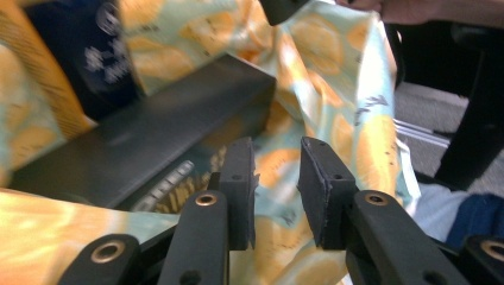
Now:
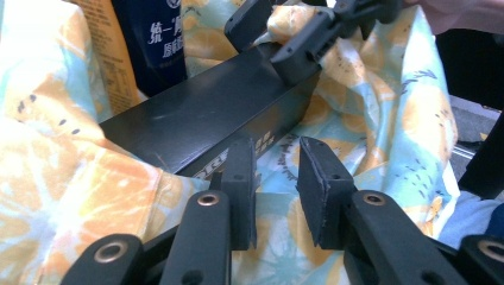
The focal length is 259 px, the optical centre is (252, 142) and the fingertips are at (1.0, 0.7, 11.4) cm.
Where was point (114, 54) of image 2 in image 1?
[53, 82]
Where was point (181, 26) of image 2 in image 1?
[125, 48]
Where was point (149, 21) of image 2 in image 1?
[81, 47]
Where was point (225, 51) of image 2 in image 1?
[181, 69]
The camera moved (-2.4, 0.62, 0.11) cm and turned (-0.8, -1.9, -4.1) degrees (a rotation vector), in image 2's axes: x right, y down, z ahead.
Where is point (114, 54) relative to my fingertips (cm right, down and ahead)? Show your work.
Match in image 1: (53, 82)
Lens distortion: small
Corrected for the turn = (53, 82) rotated by (0.8, 1.9, 4.1) degrees = (70, 66)
Shift in x = 70 − 114 = -44 px
Pixels from centre = 70 − 252 = -182 px
Depth = (focal length × move right − pixels from centre × move ahead) ÷ shift = (259 × (-2.4) − (-182) × 0.11) ÷ (-44) = (-621.6 − (-20.02)) ÷ (-44) = -601.58 ÷ (-44) = 13.7 cm
Right of the camera = (x − centre x) × depth ÷ focal length = (114 − 252) × 13.7 ÷ 259 = -7.3 cm
Down from the camera = (y − centre y) × depth ÷ focal length = (54 − 142) × 13.7 ÷ 259 = -4.7 cm
Offset = (right, down, depth) − fingertips = (-7.3, -4.7, 13.7) − (1.0, 0.7, 11.4) = (-8.3, -5.4, 2.3) cm
Between the fingers? no
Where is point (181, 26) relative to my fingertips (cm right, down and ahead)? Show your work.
Match in image 1: (125, 48)
Lens distortion: small
Corrected for the turn = (125, 48) rotated by (0.8, 1.9, 4.1) degrees = (142, 37)
Shift in x = 142 − 181 = -39 px
Pixels from centre = 142 − 252 = -110 px
Depth = (focal length × move right − pixels from centre × move ahead) ÷ shift = (259 × (-2.4) − (-110) × 0.11) ÷ (-39) = (-621.6 − (-12.1)) ÷ (-39) = -609.5 ÷ (-39) = 15.6 cm
Right of the camera = (x − centre x) × depth ÷ focal length = (181 − 252) × 15.6 ÷ 259 = -4.3 cm
Down from the camera = (y − centre y) × depth ÷ focal length = (26 − 142) × 15.6 ÷ 259 = -7.0 cm
Offset = (right, down, depth) − fingertips = (-4.3, -7.0, 15.6) − (1.0, 0.7, 11.4) = (-5.3, -7.7, 4.2) cm
Between the fingers? no
